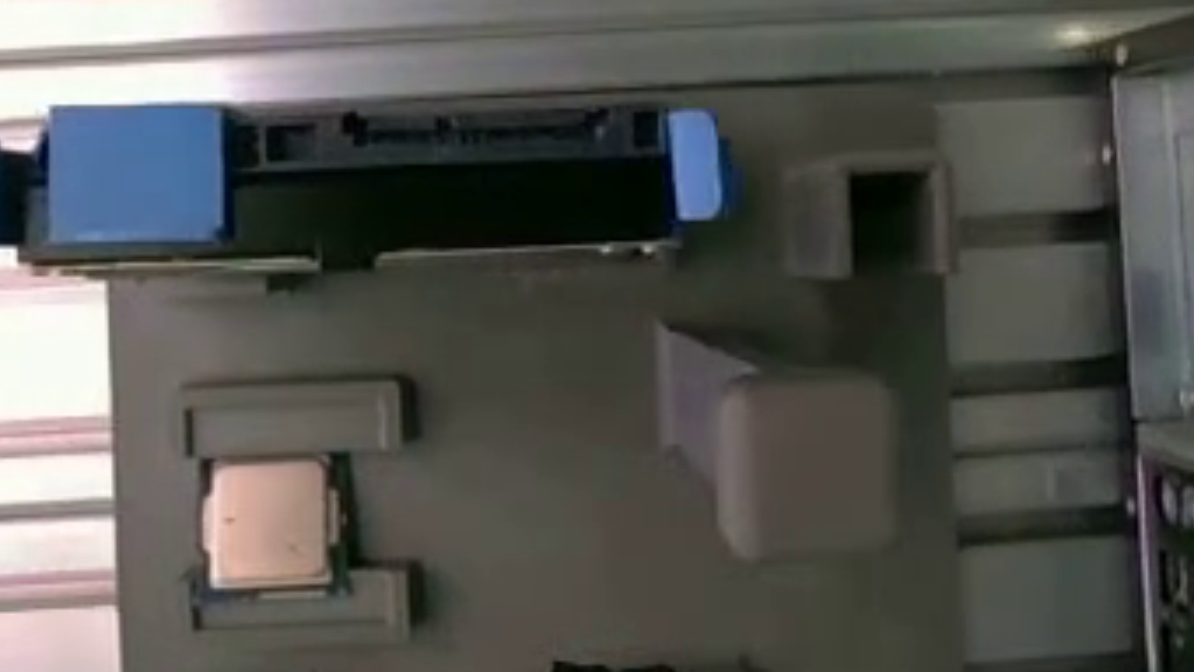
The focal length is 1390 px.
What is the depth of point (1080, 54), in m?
0.375
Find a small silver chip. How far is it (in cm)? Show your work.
Position in the image: (267, 516)
Opposite edges: (204, 525), (337, 525)
Apparent span = 337 - 204 = 133 px
Physical span ≈ 3.3 cm
Distance = focal length × physical span / apparent span = 1390 × 3.3 / 133 = 34.5 cm
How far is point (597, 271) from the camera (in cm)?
36.1
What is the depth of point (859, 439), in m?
0.223
